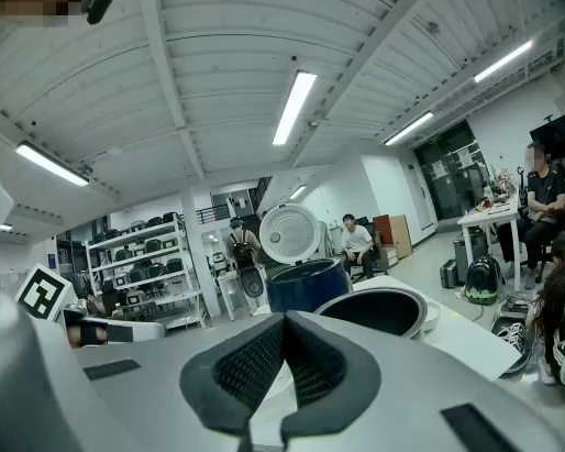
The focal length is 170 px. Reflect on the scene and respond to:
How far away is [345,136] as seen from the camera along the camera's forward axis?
322.6 centimetres

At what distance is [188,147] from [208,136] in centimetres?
35.1

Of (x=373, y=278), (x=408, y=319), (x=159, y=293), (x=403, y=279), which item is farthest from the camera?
(x=159, y=293)

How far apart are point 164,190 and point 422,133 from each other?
19.814 feet

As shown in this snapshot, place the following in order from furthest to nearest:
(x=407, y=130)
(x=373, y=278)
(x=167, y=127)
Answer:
(x=407, y=130) > (x=167, y=127) > (x=373, y=278)

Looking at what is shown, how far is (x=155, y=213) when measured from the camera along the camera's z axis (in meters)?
3.738

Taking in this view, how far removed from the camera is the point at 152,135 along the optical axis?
5.818ft

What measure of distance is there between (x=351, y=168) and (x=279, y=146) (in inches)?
67.85

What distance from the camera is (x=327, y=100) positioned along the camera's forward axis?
2.084 metres

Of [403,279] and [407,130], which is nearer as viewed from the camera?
[403,279]

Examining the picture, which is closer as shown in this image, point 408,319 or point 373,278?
point 408,319

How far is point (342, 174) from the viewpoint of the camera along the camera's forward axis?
387.3 cm

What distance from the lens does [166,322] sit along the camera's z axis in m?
2.318

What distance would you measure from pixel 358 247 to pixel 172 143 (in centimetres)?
331.2

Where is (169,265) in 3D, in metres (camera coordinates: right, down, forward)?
(-1.908, 0.664, 2.480)

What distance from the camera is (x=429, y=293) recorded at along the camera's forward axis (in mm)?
1477

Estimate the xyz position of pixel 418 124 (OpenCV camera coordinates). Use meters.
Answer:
(2.450, -1.853, 2.234)

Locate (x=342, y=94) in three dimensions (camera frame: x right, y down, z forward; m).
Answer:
(0.787, -1.764, 1.809)

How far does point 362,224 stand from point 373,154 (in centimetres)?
185.7

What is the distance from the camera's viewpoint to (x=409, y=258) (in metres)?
2.754

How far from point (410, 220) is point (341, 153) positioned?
232.1 centimetres

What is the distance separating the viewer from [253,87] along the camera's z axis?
1.643 metres
